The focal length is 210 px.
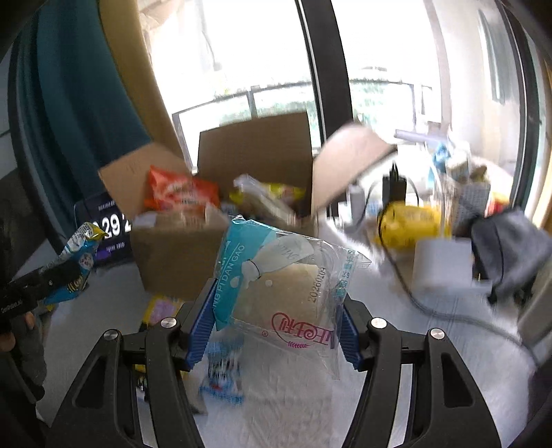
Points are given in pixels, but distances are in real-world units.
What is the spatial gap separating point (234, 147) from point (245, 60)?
1.563 meters

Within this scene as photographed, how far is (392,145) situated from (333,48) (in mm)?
307

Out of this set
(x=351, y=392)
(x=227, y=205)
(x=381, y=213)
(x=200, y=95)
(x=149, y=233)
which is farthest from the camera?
(x=200, y=95)

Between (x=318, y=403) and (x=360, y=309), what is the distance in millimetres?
165

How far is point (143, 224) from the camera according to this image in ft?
0.869

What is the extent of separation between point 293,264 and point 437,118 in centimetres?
219.5

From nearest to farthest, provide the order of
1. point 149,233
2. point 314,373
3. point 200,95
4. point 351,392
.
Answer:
1. point 351,392
2. point 314,373
3. point 149,233
4. point 200,95

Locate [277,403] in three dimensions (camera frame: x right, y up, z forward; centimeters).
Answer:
(0.5, -18.8, 16.8)

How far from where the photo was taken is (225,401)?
173mm

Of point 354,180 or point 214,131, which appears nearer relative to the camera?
point 354,180

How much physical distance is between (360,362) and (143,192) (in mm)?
380

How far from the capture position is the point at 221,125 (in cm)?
45.4

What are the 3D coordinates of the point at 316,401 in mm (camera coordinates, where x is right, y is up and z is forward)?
(46, -183, 162)

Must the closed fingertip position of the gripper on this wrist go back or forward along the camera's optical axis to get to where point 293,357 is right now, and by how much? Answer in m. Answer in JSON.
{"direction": "forward", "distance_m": 0.085}

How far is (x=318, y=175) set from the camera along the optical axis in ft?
0.965

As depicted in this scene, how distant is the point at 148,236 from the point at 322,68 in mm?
436

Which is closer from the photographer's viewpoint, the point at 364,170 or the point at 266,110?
the point at 364,170

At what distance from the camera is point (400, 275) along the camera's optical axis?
0.263m

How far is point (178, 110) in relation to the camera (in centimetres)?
166.4

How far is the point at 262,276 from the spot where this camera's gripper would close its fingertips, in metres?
0.034

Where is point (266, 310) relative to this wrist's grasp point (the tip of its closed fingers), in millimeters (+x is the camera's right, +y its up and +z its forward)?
(-4, -2, -36)

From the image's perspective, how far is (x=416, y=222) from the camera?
27.1 cm

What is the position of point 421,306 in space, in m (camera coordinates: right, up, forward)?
(0.199, -0.108, 0.219)

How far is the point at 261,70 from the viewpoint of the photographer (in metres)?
1.442

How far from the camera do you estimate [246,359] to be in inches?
8.68

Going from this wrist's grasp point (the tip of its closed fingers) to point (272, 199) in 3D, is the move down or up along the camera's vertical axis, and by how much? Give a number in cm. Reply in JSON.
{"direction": "up", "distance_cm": 6.8}

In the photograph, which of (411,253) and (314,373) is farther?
(411,253)
